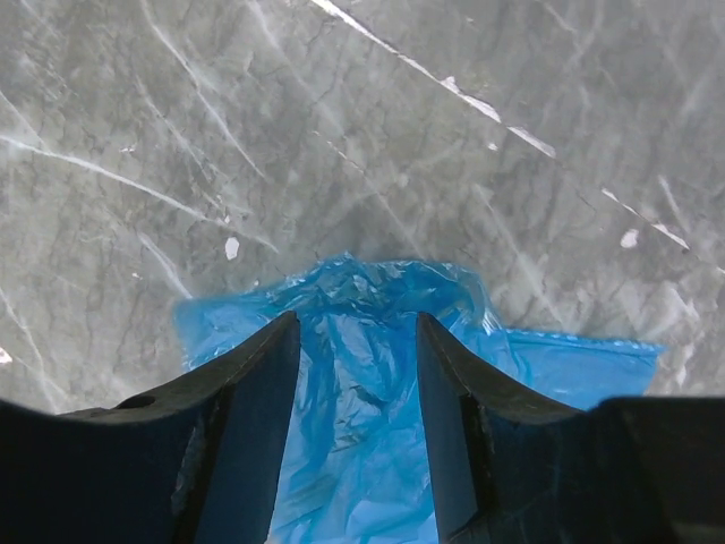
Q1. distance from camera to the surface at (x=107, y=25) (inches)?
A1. The surface at (x=107, y=25) sits about 5.4 in away.

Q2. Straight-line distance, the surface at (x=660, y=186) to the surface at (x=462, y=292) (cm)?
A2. Somewhere around 7.7 cm.

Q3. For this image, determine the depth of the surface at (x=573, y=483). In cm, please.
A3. I'd estimate 4.0 cm.

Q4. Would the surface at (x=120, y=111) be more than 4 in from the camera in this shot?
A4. Yes

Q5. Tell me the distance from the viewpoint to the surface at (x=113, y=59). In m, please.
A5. Looks like 0.139 m.

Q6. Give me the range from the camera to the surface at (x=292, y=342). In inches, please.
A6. Somewhere near 5.6 in.

